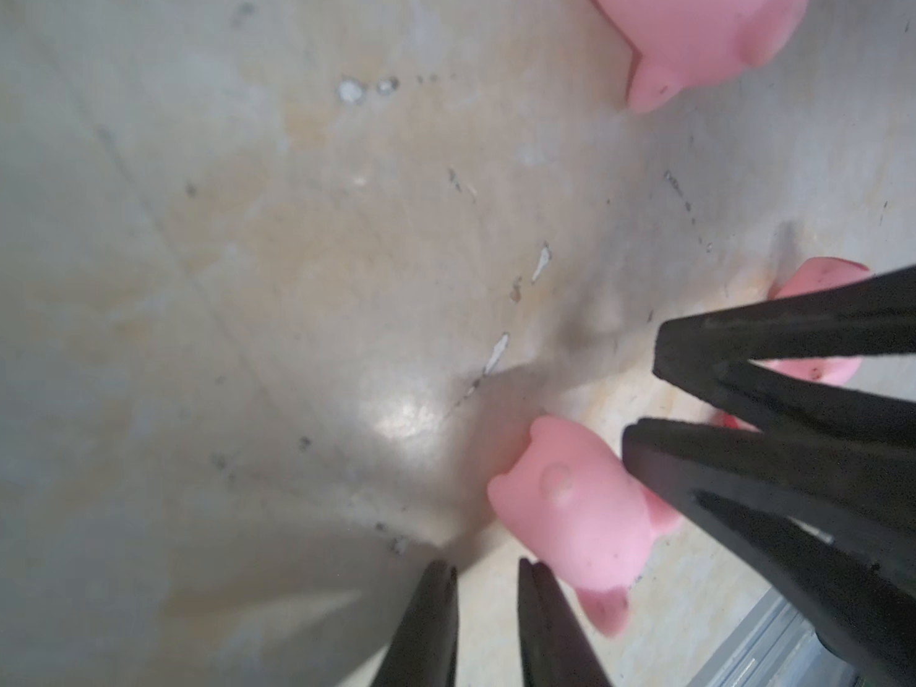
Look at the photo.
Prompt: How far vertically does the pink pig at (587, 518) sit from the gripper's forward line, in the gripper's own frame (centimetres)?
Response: up: 2.1 cm

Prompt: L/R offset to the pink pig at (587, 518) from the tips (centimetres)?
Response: right: 2.2 cm

